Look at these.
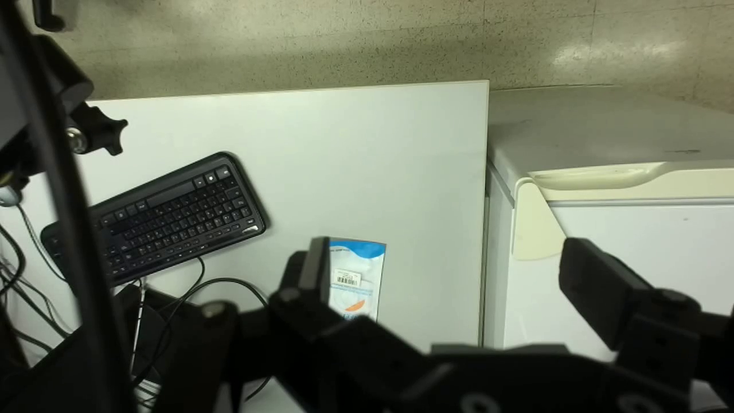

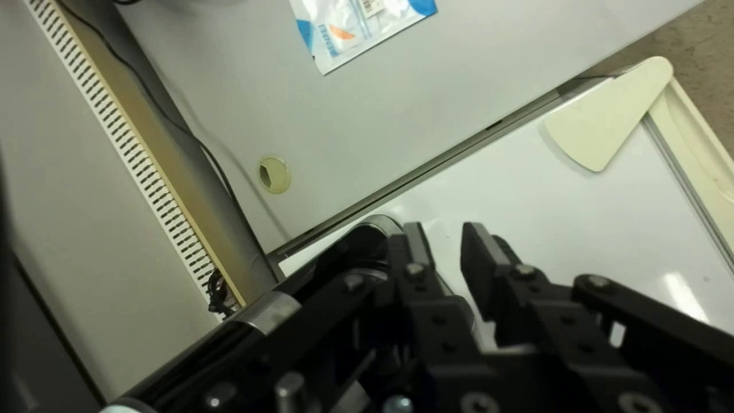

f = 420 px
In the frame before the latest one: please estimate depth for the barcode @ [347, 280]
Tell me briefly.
Relative to the camera, the barcode @ [347, 280] sits at a depth of 0.801 m.
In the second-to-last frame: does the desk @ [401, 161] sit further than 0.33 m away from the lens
yes
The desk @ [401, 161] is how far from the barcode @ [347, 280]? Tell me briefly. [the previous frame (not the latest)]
distance from the barcode @ [347, 280] to the desk @ [401, 161] is roughly 0.254 m
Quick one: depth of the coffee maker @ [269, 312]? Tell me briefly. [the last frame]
The coffee maker @ [269, 312] is at a depth of 0.305 m.
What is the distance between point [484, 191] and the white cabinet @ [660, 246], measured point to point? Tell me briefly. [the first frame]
The 3D distance between point [484, 191] and the white cabinet @ [660, 246] comes to 0.257 m.
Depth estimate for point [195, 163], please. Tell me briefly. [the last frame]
From the lens, point [195, 163] is about 0.779 m away.
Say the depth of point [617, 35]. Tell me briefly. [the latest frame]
Point [617, 35] appears at a camera distance of 0.508 m.
